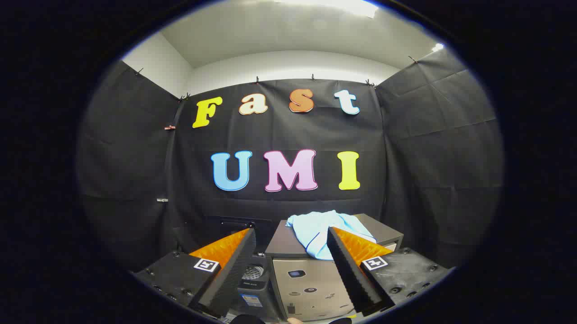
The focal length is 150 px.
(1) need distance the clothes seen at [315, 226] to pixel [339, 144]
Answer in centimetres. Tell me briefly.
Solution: I get 73.3cm.
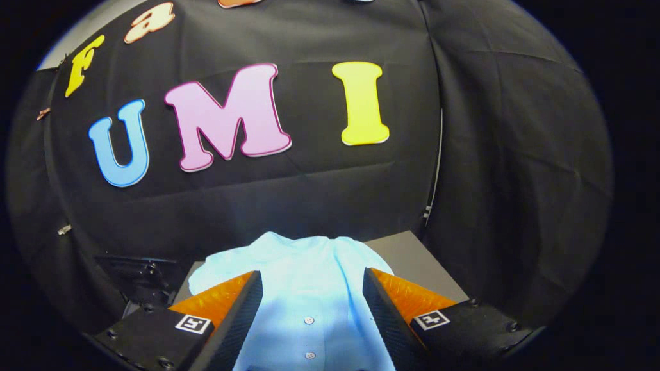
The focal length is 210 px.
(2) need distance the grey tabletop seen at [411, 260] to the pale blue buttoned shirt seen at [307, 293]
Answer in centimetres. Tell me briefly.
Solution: I get 15.8cm.
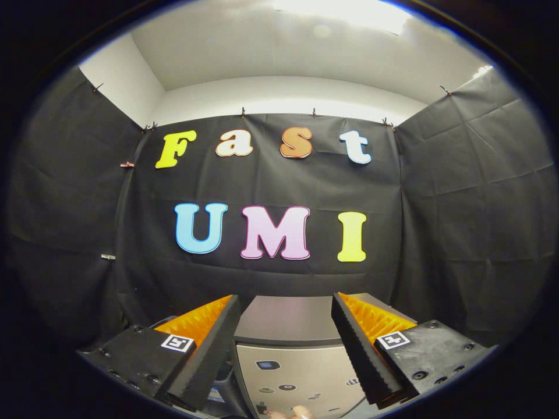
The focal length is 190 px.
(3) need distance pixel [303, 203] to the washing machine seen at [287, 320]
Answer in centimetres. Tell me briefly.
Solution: I get 72.2cm.
